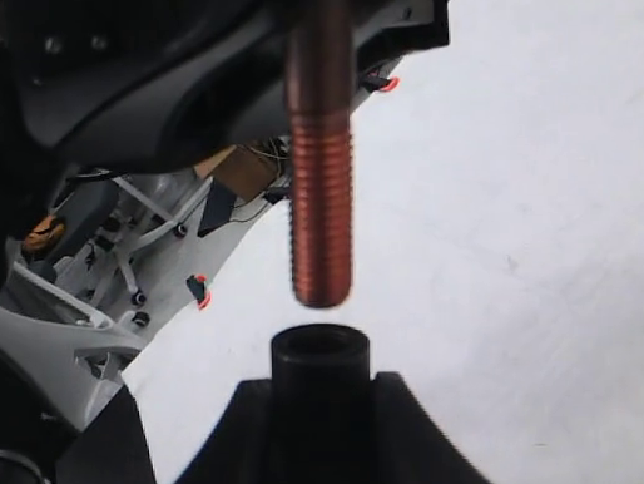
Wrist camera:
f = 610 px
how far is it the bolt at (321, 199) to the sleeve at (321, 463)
0.044 metres
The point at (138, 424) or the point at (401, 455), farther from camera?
the point at (138, 424)
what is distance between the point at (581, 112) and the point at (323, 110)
0.411 metres
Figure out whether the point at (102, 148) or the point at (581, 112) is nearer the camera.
the point at (102, 148)
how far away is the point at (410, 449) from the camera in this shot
0.089 metres
